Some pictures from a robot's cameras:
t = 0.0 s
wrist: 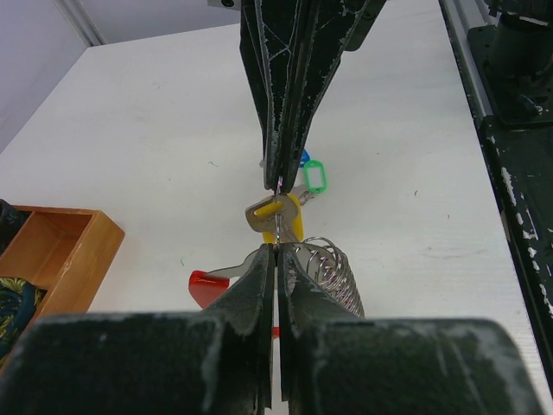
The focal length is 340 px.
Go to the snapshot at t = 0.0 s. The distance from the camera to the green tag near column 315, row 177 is 371 millimetres.
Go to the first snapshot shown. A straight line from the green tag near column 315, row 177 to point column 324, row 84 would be 249 millimetres long.
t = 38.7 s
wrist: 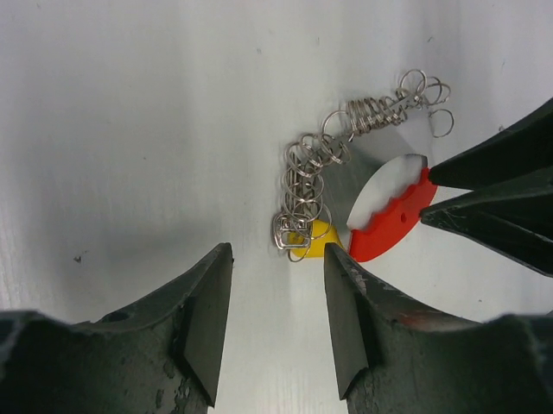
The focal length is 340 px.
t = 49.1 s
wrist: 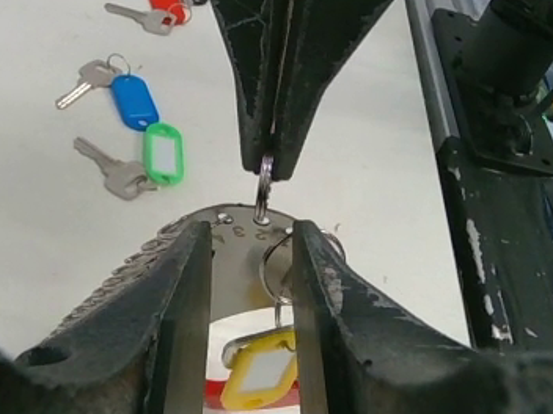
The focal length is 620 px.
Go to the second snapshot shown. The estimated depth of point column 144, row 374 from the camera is 55 millimetres.
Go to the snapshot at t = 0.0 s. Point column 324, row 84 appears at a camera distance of 123 millimetres.
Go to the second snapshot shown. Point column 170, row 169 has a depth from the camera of 146 millimetres.
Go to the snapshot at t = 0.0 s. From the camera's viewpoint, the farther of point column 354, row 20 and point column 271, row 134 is point column 271, row 134.
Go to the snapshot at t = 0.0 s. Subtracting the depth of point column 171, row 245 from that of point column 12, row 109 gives 232 millimetres.
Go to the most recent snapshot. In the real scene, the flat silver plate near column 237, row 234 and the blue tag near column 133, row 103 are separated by 233 millimetres, point to point.
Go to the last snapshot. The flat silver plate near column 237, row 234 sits 158 millimetres from the camera.
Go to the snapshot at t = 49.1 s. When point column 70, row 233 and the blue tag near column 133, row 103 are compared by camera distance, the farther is the blue tag near column 133, row 103.
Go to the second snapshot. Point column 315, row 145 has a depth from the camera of 196 millimetres.
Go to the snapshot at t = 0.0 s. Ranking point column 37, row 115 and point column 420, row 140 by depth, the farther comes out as point column 37, row 115.
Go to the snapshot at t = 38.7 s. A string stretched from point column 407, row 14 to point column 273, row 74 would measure 138 millimetres.
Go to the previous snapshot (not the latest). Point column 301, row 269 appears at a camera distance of 192 millimetres.
